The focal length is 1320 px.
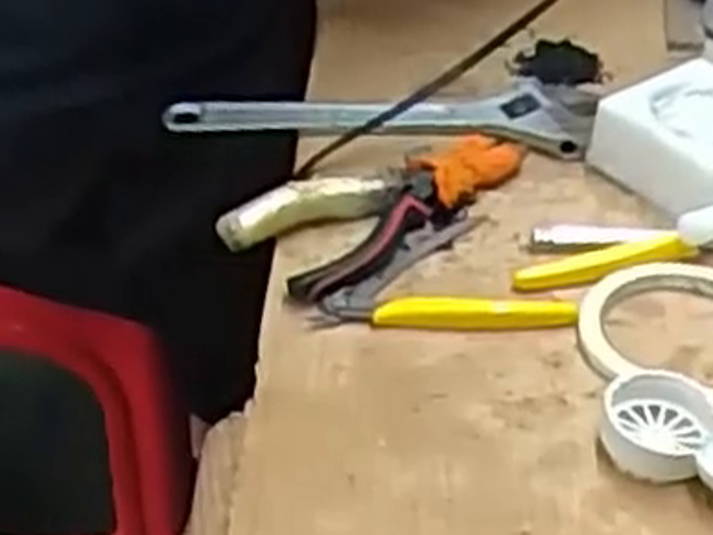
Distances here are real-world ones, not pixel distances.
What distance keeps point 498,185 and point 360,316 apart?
0.119 m

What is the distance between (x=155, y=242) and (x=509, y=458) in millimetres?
404

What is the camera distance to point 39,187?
0.873 m

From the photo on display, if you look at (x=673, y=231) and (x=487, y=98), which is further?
(x=487, y=98)

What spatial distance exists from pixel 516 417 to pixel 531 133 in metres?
0.197

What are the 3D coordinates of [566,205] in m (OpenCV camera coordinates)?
(0.105, -0.031, 0.656)

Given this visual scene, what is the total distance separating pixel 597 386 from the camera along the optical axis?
0.552 meters

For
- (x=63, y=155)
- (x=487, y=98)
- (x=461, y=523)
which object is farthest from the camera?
(x=63, y=155)

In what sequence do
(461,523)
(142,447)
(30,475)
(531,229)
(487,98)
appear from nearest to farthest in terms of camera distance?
(461,523)
(531,229)
(487,98)
(142,447)
(30,475)

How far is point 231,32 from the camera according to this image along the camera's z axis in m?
0.842

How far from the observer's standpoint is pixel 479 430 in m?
0.539

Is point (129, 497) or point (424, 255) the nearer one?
point (424, 255)

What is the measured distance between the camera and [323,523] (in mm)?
502

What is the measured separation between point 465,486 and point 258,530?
8.3 cm

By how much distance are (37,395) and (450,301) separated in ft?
2.981

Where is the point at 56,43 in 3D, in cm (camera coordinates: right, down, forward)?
(-18.8, -14.1, 85.1)

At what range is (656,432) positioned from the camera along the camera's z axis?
21.02 inches

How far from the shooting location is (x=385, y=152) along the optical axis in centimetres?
68.1

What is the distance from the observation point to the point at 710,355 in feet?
1.890

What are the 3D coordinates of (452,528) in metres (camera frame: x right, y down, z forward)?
(0.037, 0.100, 0.503)

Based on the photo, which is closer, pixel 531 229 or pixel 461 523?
pixel 461 523

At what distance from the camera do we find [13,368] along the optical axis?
1397 mm

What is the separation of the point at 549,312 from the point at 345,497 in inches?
5.63
